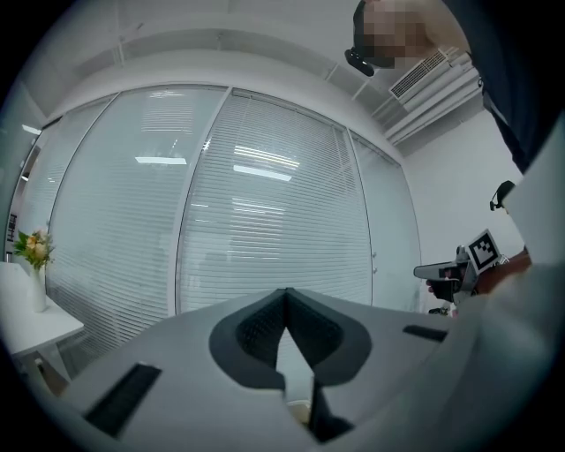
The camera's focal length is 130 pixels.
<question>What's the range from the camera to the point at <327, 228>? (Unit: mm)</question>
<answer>About 659 mm from the camera.</answer>
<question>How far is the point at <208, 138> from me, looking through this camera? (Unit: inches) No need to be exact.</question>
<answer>Roughly 20 in.</answer>
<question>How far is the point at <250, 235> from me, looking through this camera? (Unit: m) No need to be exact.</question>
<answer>The point at <250, 235> sits about 0.52 m away.</answer>
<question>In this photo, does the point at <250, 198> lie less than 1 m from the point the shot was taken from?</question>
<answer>yes</answer>
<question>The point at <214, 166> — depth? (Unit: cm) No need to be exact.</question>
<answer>The point at <214, 166> sits about 50 cm away.</answer>
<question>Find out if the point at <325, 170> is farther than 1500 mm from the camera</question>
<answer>no</answer>
